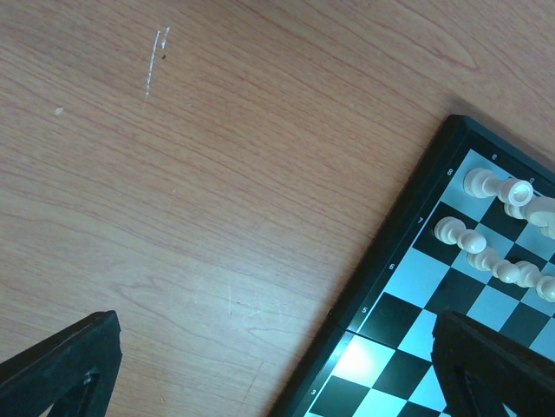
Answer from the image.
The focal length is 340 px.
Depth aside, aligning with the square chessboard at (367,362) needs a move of 5.9cm right and 11.0cm down.
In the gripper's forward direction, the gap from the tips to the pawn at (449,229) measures 9.8cm.
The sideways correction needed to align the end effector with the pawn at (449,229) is 9.8cm right.
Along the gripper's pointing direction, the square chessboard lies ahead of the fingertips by 8.6cm.
